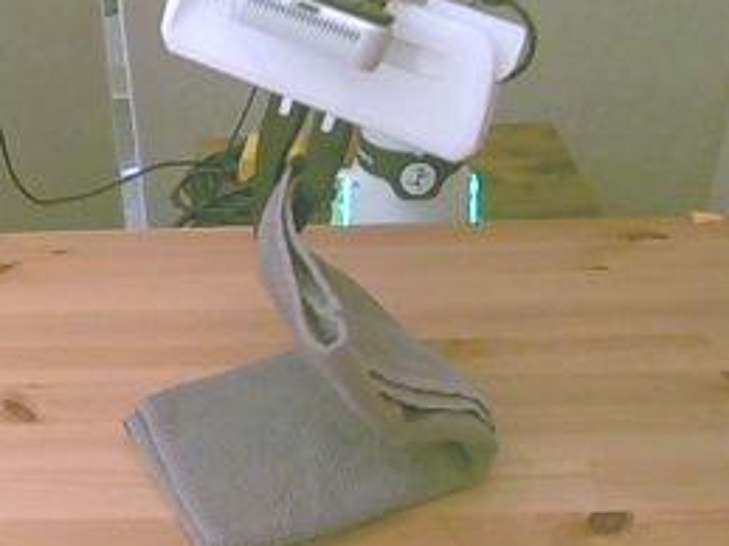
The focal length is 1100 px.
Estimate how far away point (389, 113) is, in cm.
62.1
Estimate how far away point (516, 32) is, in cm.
59.7
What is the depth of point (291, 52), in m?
0.631
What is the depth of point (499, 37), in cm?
60.0
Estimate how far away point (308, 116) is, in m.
0.646
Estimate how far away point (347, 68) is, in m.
0.622
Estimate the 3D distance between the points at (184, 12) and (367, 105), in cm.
12.3
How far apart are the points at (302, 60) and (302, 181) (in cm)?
7.2
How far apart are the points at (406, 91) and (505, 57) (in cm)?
5.6
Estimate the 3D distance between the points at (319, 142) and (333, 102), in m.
0.027
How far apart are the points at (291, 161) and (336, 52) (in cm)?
7.2
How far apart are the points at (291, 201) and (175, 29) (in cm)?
12.3
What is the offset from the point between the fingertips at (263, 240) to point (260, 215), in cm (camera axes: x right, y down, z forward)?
-0.2, -1.5, -1.7
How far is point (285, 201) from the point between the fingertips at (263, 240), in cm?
3.7
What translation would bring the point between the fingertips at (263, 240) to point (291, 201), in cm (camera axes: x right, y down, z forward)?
1.7, -2.2, -2.7
